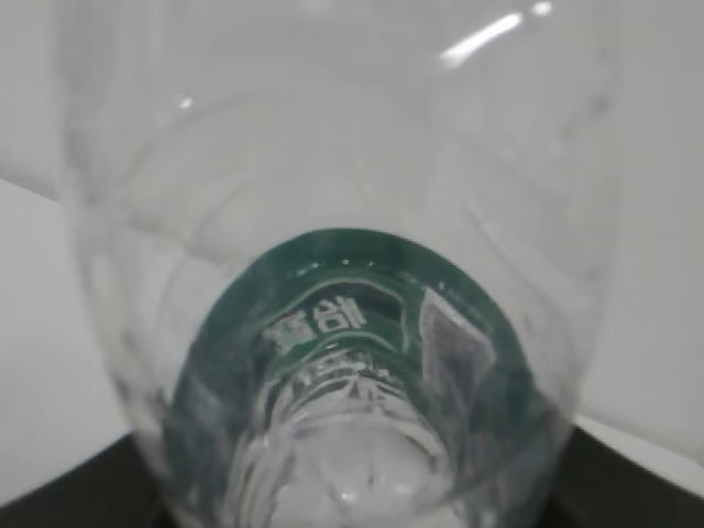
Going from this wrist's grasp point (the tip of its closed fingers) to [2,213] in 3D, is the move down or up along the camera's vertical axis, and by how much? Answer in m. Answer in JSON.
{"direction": "up", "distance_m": 0.052}

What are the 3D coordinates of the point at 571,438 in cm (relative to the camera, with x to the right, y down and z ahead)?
(3.2, 2.9, 8.1)

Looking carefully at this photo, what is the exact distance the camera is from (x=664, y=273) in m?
0.433

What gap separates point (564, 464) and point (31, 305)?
416 mm

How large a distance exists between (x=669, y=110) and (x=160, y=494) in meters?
0.423

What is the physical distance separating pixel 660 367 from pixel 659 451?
77mm

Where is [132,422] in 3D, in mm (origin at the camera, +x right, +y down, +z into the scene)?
(-138, 111, 337)

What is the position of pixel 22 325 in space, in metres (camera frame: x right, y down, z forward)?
(-0.228, 0.056, 0.375)

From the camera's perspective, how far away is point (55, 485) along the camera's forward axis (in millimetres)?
67

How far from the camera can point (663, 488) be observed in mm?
66

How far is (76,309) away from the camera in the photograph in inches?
15.99

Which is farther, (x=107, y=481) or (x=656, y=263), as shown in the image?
(x=656, y=263)

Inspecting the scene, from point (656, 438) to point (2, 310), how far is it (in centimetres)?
54.7

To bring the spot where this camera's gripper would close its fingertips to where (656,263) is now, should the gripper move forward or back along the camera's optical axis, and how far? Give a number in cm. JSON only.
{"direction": "forward", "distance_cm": 31.0}

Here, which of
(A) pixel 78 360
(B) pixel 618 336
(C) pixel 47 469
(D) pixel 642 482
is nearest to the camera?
(D) pixel 642 482

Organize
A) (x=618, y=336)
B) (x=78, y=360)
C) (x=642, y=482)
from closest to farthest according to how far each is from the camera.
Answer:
1. (x=642, y=482)
2. (x=78, y=360)
3. (x=618, y=336)

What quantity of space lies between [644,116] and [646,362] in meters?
0.212

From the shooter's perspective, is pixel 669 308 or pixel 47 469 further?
pixel 669 308

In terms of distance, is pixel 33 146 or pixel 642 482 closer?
pixel 642 482

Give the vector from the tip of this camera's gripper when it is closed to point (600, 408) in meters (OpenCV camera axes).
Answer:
(0.225, 0.124, 0.374)

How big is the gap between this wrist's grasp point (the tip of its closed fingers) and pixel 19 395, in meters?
0.291

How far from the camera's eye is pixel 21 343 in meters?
0.360

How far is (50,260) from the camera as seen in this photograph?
17.68 inches

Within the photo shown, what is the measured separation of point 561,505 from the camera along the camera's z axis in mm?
62

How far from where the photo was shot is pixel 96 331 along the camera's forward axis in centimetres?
39.0

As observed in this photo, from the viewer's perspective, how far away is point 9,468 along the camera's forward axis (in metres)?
0.282

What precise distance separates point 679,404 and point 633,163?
22.5 cm
